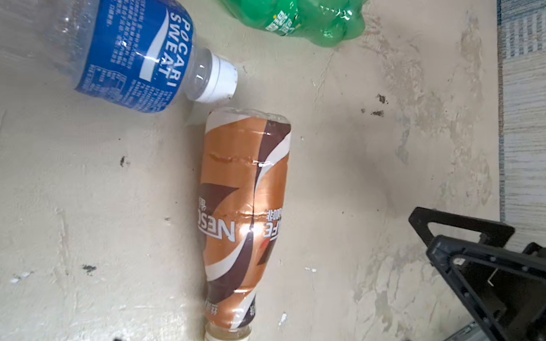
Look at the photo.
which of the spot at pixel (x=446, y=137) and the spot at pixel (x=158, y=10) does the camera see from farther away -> The spot at pixel (x=446, y=137), by depth.
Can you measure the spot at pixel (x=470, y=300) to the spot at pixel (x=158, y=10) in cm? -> About 23.3 centimeters.
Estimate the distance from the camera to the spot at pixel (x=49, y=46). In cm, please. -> Somewhere near 14.4 centimeters.
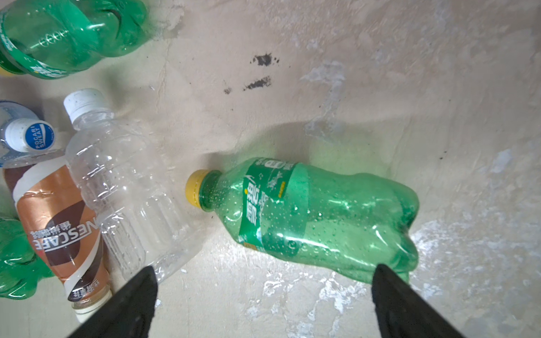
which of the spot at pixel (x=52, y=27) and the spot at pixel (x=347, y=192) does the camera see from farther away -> The spot at pixel (x=52, y=27), by depth.
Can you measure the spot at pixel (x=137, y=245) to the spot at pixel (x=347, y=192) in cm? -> About 14.9 centimeters.
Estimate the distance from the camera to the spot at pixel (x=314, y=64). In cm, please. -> Somewhere near 17.7 centimeters.
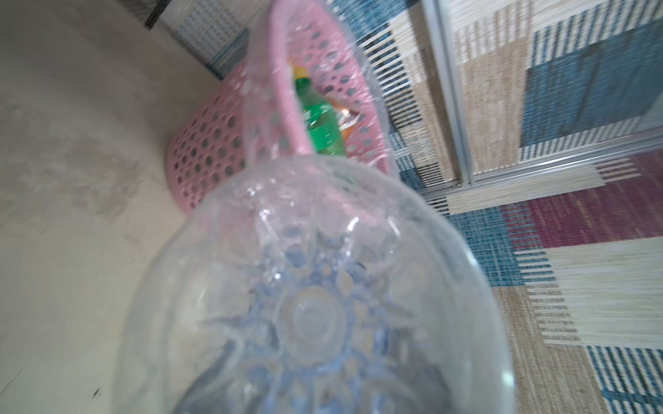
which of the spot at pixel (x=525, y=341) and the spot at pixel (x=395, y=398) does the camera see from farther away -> The spot at pixel (x=525, y=341), by depth.
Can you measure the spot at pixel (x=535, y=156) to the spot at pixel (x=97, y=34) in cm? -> About 94.4 centimeters.
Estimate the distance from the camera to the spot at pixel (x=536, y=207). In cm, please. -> Somewhere near 63.0 centimeters.
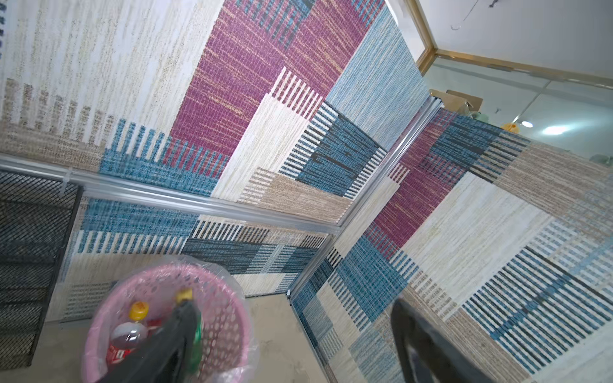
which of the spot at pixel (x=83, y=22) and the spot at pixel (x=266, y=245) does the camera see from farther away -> The spot at pixel (x=266, y=245), by depth.
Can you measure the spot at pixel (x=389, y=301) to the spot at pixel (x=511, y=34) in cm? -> About 230.5 centimeters.
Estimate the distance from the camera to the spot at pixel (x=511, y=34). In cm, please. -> Somewhere near 180.7 centimeters.
